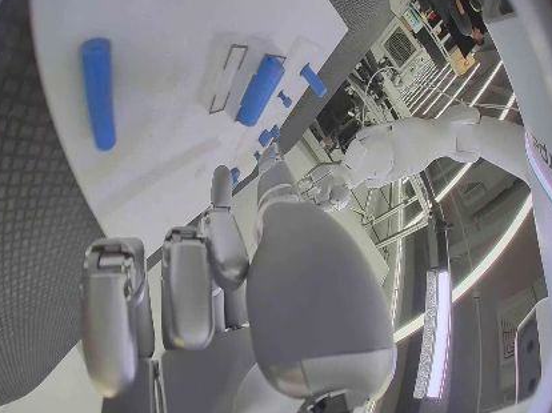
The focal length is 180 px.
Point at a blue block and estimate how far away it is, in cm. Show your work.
Location: (259, 87)
Edge pixels: (241, 122), (278, 58)
Size in pixels = √((278 - 241)² + (122 - 58)²) = 74 px
True size ≈ 6.4 cm
Distance from the camera = focal length · true size / size in pixels = 180 · 6.4 / 74 = 15.6 cm
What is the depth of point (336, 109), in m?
1.566
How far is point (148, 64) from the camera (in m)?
0.082
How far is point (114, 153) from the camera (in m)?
0.107
